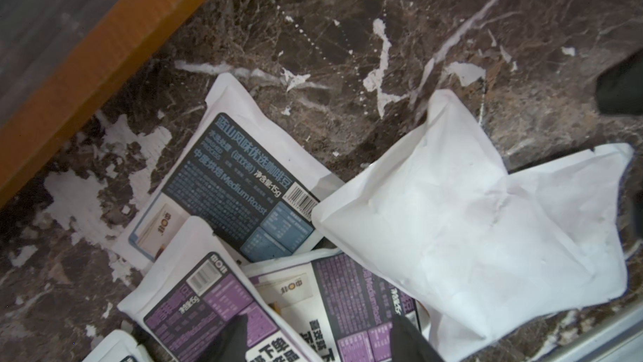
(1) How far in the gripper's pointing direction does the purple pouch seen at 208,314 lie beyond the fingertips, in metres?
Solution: 0.031
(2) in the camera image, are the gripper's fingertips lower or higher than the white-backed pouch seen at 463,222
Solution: Lower.
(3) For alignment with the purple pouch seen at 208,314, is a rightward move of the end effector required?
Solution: No.
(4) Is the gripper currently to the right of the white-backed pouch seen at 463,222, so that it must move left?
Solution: No.
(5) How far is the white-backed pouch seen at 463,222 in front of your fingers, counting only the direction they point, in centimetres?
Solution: 4.4
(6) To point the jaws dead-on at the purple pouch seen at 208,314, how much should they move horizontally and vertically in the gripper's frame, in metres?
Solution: 0.064 left, then 0.032 down
